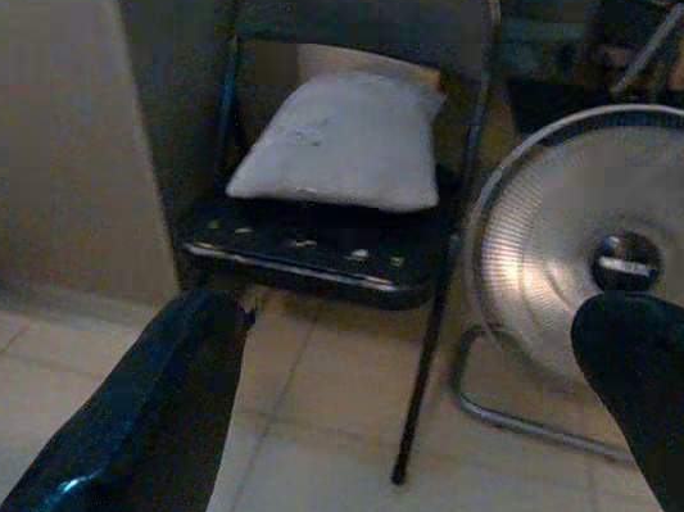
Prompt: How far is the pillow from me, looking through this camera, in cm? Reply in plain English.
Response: Roughly 71.5 cm from the viewpoint.

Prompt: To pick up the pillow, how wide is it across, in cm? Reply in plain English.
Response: Close to 24.2 cm.

